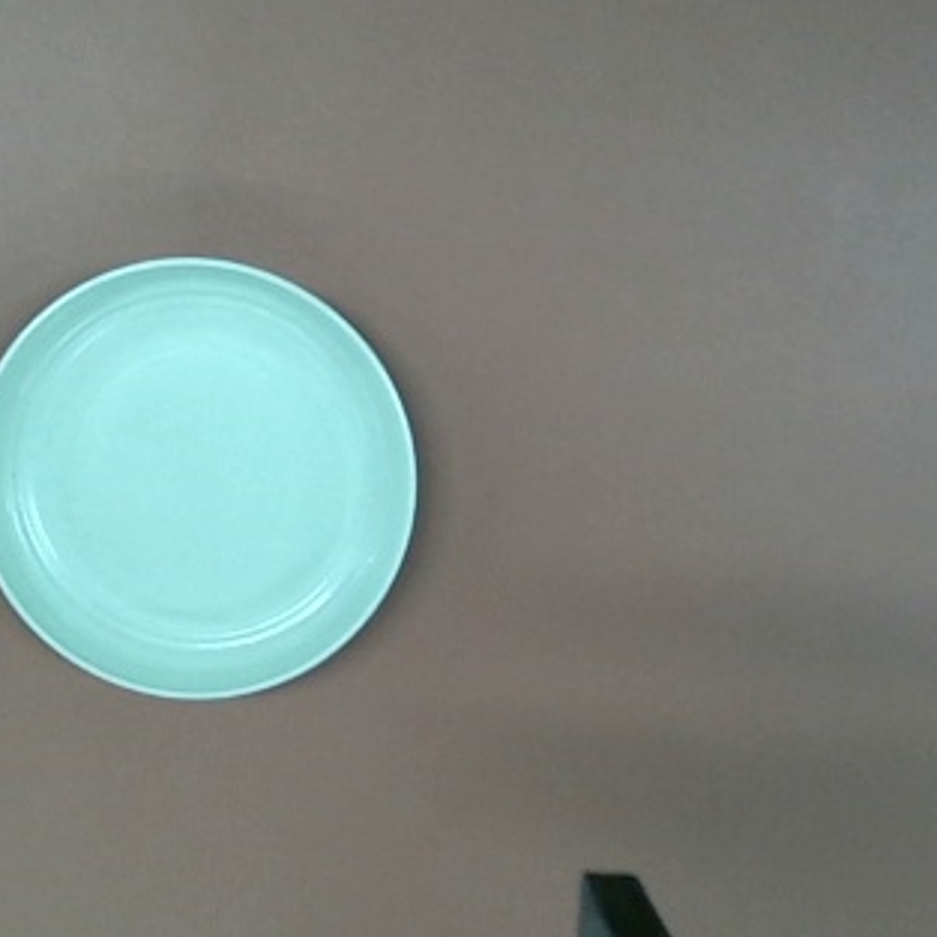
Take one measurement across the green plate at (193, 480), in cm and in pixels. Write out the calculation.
True size ≈ 20.1 cm
Opposite edges: (95, 675), (292, 282)
Size in pixels = √((292 − 95)² + (675 − 282)²) = 440 px
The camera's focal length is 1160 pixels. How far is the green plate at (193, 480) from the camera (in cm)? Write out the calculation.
Distance from the camera = focal length × true size ÷ size in pixels = 1160 × 20.1 ÷ 440 = 53.0 cm
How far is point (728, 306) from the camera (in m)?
0.52
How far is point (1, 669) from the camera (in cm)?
55.9
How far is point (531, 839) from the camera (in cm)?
56.1
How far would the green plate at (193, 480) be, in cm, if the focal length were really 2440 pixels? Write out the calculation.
Distance from the camera = focal length × true size ÷ size in pixels = 2440 × 20.1 ÷ 440 = 111.5 cm
